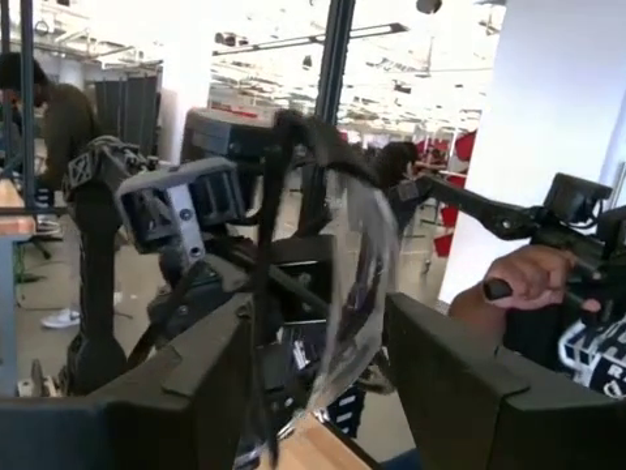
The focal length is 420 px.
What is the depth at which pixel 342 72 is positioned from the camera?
723 mm

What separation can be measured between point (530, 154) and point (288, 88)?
2.87m

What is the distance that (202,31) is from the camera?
466.6 centimetres

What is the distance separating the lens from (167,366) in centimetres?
6.5

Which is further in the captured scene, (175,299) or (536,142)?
(536,142)

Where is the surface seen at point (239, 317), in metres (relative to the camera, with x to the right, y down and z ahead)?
(-0.016, 0.017, 0.087)

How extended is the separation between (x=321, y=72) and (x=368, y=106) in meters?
4.15

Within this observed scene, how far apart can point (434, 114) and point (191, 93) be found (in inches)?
108.44

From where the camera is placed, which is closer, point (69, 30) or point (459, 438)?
point (459, 438)

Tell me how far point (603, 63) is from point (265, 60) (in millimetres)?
3304

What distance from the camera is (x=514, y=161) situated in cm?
331.2

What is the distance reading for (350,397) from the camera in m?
0.95

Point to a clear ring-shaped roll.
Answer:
[360, 282]

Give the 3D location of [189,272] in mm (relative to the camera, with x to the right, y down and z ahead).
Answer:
(-61, 18, 205)

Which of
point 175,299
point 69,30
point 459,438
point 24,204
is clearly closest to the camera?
point 459,438

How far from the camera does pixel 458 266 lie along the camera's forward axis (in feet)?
12.54

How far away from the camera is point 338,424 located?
3.149 feet

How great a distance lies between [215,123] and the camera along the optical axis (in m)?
0.26
